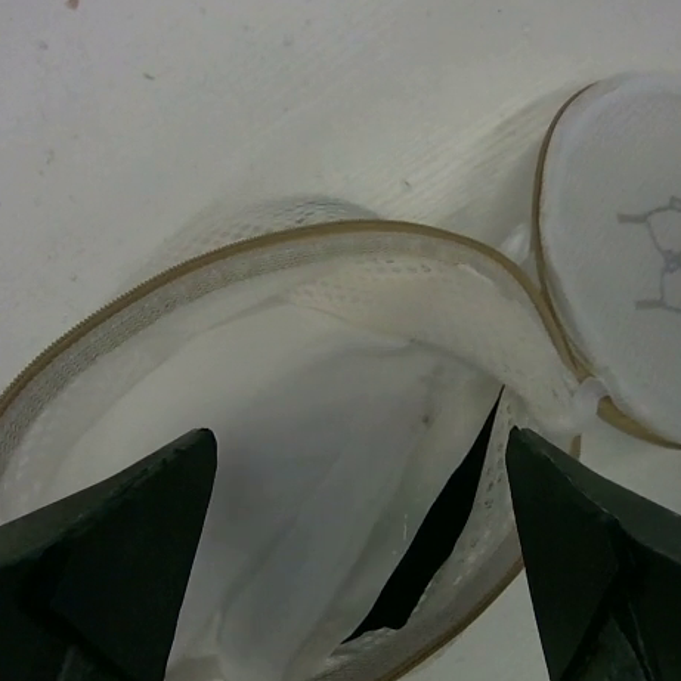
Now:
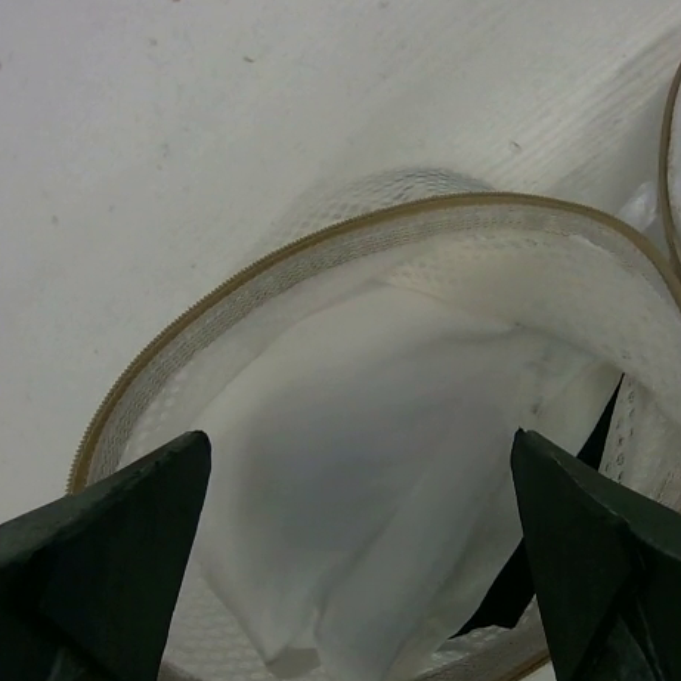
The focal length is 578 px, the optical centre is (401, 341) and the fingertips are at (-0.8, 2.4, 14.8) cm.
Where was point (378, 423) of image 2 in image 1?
[281, 431]
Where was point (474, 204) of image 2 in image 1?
[377, 230]
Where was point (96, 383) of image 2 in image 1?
out of view
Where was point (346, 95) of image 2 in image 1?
[248, 122]
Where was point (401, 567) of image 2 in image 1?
[303, 570]
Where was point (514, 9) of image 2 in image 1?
[409, 64]
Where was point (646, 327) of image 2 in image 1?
[523, 346]
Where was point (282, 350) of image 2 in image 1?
[186, 360]
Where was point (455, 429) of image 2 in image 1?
[354, 437]
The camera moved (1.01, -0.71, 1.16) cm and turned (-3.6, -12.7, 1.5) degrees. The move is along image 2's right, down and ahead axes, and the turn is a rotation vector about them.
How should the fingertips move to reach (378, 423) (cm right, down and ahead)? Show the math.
In image 1: (281, 431)
Lens distortion: small
Without the rotation = (281, 431) rotated by (3.6, 12.7, -1.5) degrees = (413, 394)
Shift in x = 413 - 378 = 35 px
Pixels from centre = 413 - 401 = 12 px
Depth = (focal length × move right - pixels from centre × move ahead) / shift = (578 × 1.01 - 12 × 1.16) / 35 = (583.78 - 13.92) / 35 = 569.86 / 35 = 16.3 cm
Right of the camera = (x - centre x) × depth / focal length = (378 - 401) × 16.3 / 578 = -0.6 cm
Down from the camera = (y - centre y) × depth / focal length = (423 - 341) × 16.3 / 578 = 2.3 cm
Offset = (right, down, depth) - fingertips = (-0.6, 2.3, 16.3) - (-0.8, 2.4, 14.8) = (0.2, -0.1, 1.5) cm
Between the fingers? maybe
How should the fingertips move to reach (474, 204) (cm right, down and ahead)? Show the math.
In image 1: (377, 230)
Lens distortion: small
Without the rotation = (377, 230) rotated by (3.6, 12.7, -1.5) degrees = (503, 189)
Shift in x = 503 - 474 = 29 px
Pixels from centre = 503 - 401 = 102 px
Depth = (focal length × move right - pixels from centre × move ahead) / shift = (578 × 1.01 - 102 × 1.16) / 29 = (583.78 - 118.32) / 29 = 465.46 / 29 = 16.1 cm
Right of the camera = (x - centre x) × depth / focal length = (474 - 401) × 16.1 / 578 = 2.0 cm
Down from the camera = (y - centre y) × depth / focal length = (204 - 341) × 16.1 / 578 = -3.8 cm
Offset = (right, down, depth) - fingertips = (2.0, -3.8, 16.1) - (-0.8, 2.4, 14.8) = (2.8, -6.2, 1.3) cm
Between the fingers? no
